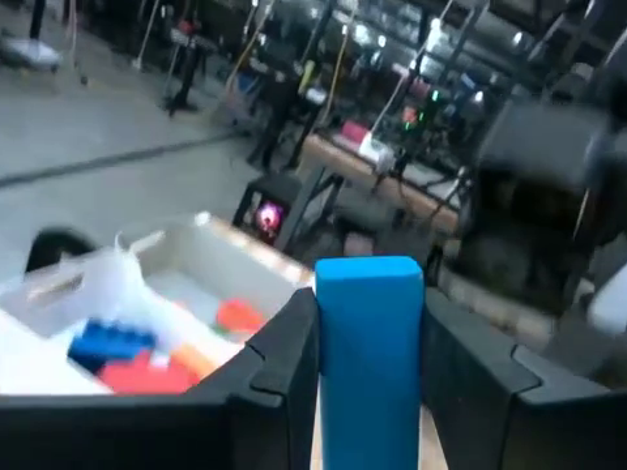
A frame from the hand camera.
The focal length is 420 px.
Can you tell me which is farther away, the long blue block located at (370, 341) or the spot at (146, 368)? the spot at (146, 368)
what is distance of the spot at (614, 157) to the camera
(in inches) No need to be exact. 6 inches
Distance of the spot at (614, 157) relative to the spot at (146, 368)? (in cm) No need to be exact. 33 centimetres
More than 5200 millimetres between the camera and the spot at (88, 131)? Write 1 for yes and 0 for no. 0
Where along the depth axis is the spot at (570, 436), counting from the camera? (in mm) 46 millimetres
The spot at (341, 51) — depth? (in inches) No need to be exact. 158 inches
